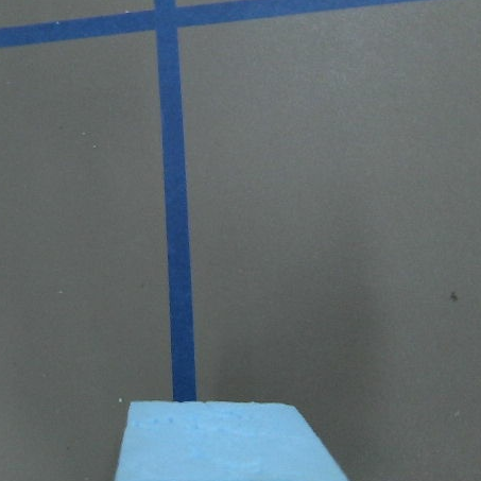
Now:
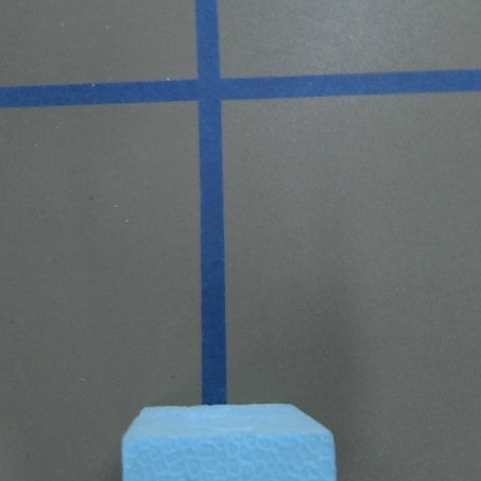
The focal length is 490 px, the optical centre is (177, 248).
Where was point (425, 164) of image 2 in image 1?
[372, 74]
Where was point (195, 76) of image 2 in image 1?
[152, 7]
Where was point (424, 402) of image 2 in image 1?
[375, 295]
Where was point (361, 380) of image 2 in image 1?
[316, 278]
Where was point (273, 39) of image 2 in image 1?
out of view
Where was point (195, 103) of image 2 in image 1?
[153, 32]
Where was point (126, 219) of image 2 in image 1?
[94, 144]
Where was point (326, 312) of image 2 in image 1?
[282, 218]
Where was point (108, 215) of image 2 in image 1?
[78, 142]
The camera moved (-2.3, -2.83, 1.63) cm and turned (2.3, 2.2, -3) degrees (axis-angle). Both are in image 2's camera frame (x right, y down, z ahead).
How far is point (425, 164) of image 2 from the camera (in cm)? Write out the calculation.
In image 1: (372, 74)
Lens distortion: small
With the camera's turn undone = (372, 74) rotated by (-2.3, -2.2, 3) degrees = (356, 108)
Shift in x = 356 - 425 = -69 px
Pixels from centre = 356 - 177 = 179 px
Depth = (focal length × move right - pixels from centre × move ahead) / shift = (490 × (-2.3) - 179 × 1.63) / (-69) = (-1127 - 291.77) / (-69) = -1418.77 / (-69) = 20.6 cm
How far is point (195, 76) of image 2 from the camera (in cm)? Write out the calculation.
In image 1: (152, 7)
Lens distortion: small
With the camera's turn undone = (152, 7) rotated by (-2.3, -2.2, 3) degrees = (146, 29)
Shift in x = 146 - 195 = -49 px
Pixels from centre = 146 - 177 = -31 px
Depth = (focal length × move right - pixels from centre × move ahead) / shift = (490 × (-2.3) - (-31) × 1.63) / (-49) = (-1127 - (-50.53)) / (-49) = -1076.47 / (-49) = 22.0 cm
